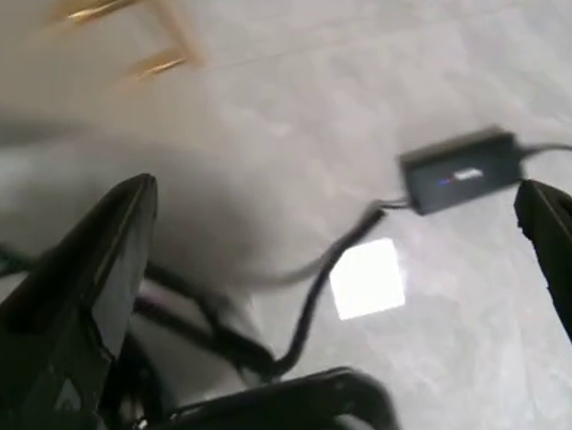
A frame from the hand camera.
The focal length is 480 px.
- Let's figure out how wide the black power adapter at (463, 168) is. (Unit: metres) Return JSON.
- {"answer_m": 0.118}
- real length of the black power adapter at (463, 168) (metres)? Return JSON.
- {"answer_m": 0.226}
